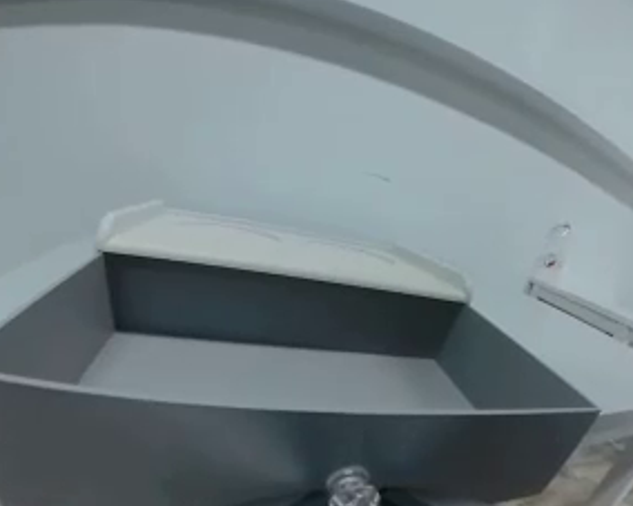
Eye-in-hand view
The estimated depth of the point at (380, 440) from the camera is 0.097 m.
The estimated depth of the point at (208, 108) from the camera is 1.037 m.
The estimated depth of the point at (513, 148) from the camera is 1.193 m.
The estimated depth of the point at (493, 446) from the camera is 0.102 m.
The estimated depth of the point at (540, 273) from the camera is 1.275 m.
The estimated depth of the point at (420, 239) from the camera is 1.208 m.
